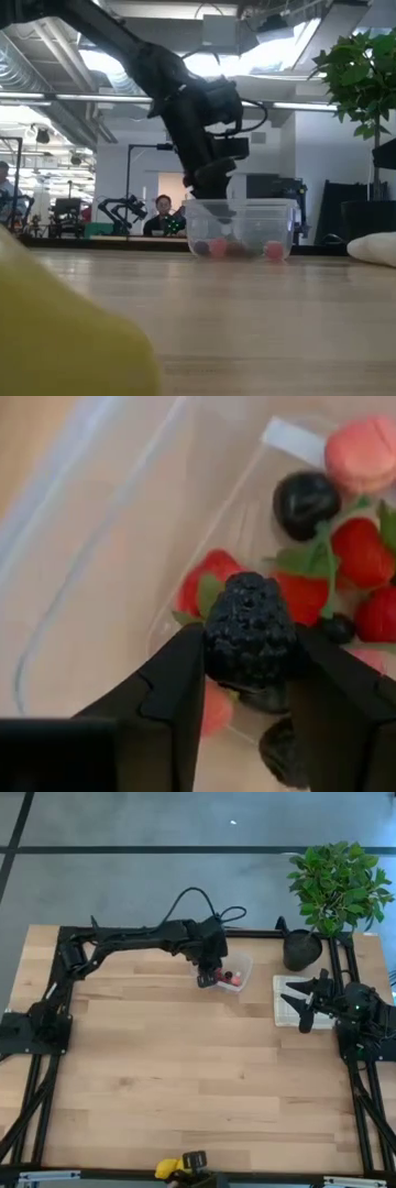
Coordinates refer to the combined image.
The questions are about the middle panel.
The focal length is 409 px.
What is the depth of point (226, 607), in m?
0.097
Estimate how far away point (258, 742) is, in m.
0.156
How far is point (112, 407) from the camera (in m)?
0.191
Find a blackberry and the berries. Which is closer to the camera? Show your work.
Blackberry: pixel (247, 631), depth ≈ 9.2 cm
Berries: pixel (365, 555), depth ≈ 14.4 cm
Depths: 9.2 < 14.4
Answer: blackberry
